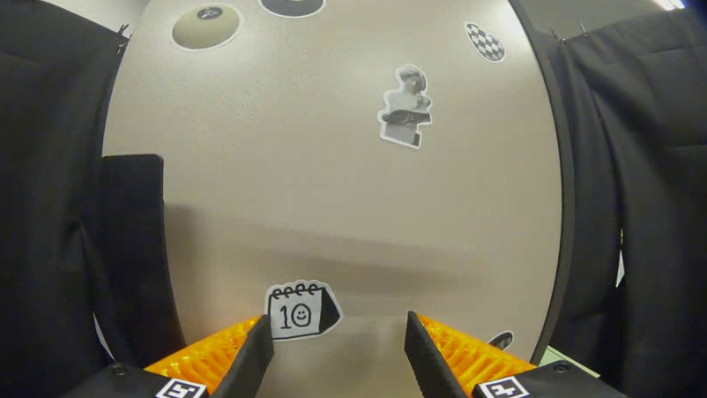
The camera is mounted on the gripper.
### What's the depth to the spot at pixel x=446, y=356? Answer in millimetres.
The camera is 98 mm from the spot at pixel x=446, y=356.

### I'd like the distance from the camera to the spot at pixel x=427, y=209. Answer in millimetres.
It's about 166 mm away.

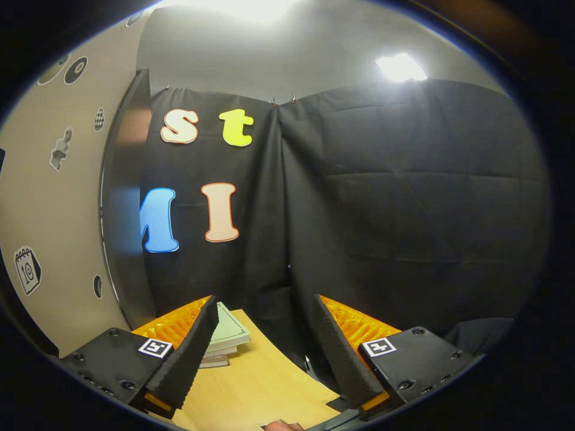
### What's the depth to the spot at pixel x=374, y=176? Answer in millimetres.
The camera is 694 mm from the spot at pixel x=374, y=176.

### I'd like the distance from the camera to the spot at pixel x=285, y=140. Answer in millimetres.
It's about 941 mm away.

